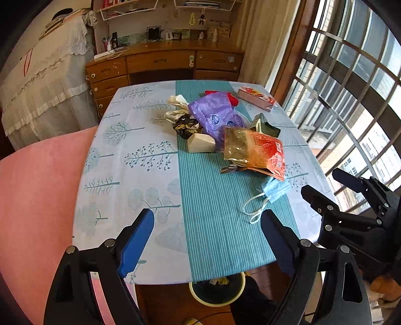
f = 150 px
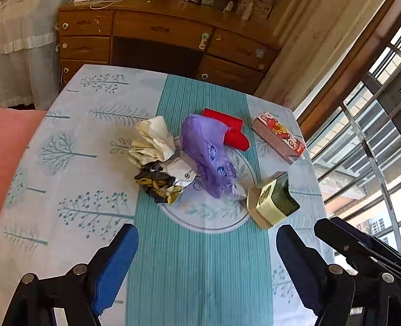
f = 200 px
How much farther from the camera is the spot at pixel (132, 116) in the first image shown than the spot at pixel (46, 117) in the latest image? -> 6.6 cm
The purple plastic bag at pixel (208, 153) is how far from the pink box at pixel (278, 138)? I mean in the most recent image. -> 22.4 cm
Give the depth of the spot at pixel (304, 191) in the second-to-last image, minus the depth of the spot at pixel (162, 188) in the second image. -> -14.1 cm
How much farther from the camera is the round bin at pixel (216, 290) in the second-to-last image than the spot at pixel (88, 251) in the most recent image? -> 43.6 cm
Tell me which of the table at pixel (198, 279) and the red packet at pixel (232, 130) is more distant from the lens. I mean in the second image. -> The red packet
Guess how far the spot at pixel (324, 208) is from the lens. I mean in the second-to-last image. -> 11.6 cm
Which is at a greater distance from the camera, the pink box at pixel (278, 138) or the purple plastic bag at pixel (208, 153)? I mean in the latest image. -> The pink box
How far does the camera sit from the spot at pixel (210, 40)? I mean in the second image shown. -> 87.3 cm
